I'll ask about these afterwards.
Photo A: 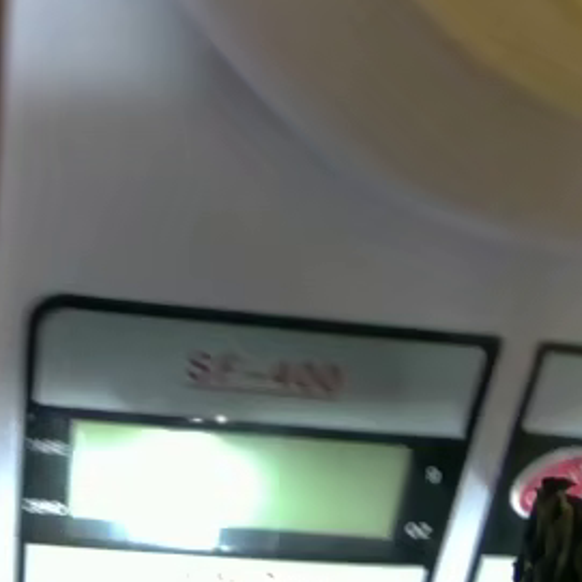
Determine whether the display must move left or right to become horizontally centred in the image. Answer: right
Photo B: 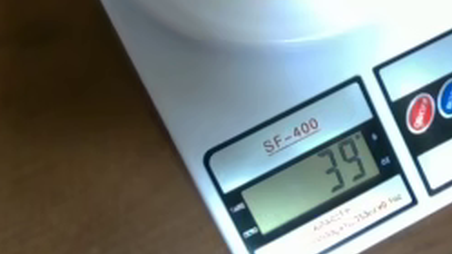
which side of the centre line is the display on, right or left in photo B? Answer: right
